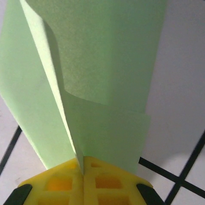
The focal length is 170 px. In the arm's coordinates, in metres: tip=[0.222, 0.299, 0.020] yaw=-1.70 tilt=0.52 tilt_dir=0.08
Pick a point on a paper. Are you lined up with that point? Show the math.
Paper: at (105, 64)
Where the gripper would land: (85, 160)
Error right in the image ≈ 0.014 m
Error up in the image ≈ 0.057 m
Image right, in the arm's axes = (cos(yaw), sin(yaw)) = (cos(-1.70), sin(-1.70)) = (-0.129, -0.992)
Image up, in the arm's axes = (-sin(yaw), cos(yaw)) = (0.992, -0.129)
Move = error right * image right + error up * image up = 0.014 * (-0.129, -0.992) + 0.057 * (0.992, -0.129) = (0.055, -0.021) m
New position = tip + move = (0.222, 0.299) + (0.055, -0.021) = (0.277, 0.278) m
Distance to move = sqrt(0.055^2 + (-0.021)^2) = 0.059 m
Lined up (within 0.02 m)? 0.059 >= 0.02, so no
